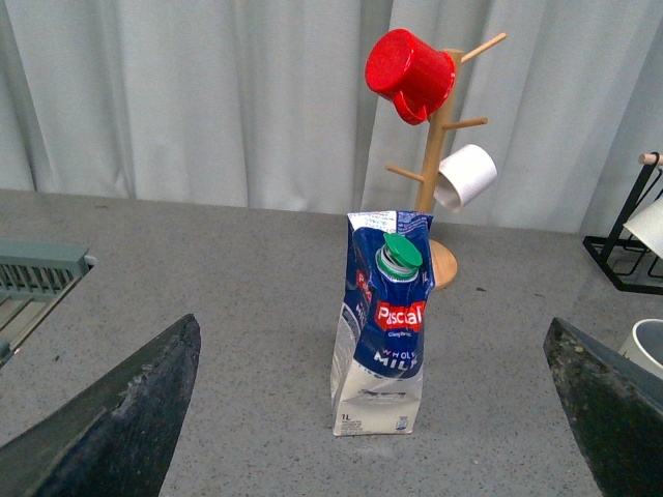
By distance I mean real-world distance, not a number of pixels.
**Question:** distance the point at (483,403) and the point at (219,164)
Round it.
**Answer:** They're about 53 cm apart.

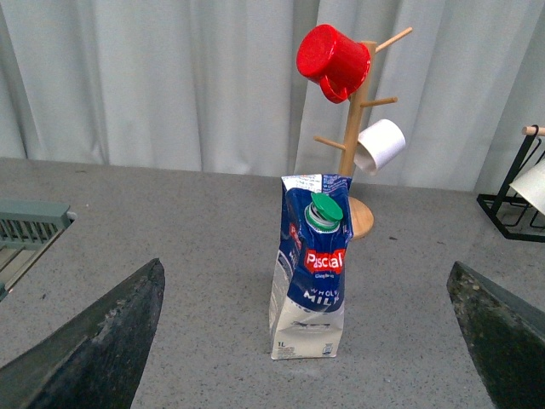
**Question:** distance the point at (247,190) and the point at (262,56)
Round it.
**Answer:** They're about 25 cm apart.

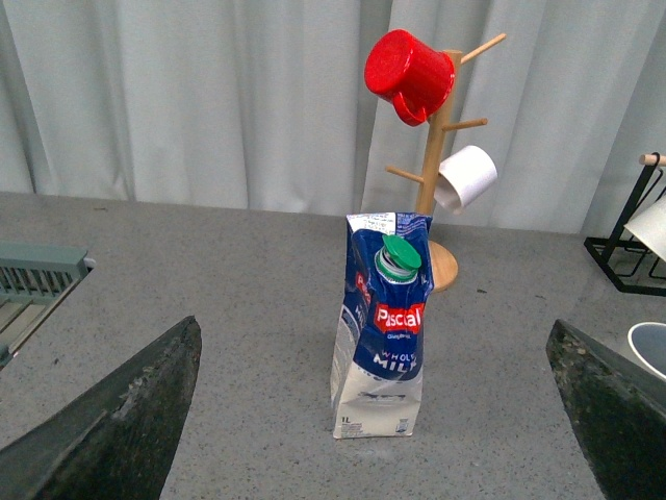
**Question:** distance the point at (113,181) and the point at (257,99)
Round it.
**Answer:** They're about 31 cm apart.

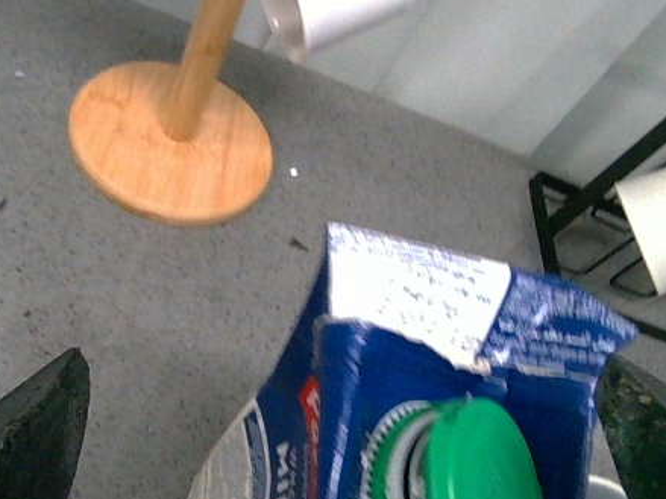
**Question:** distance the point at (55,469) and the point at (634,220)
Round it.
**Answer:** They're about 40 cm apart.

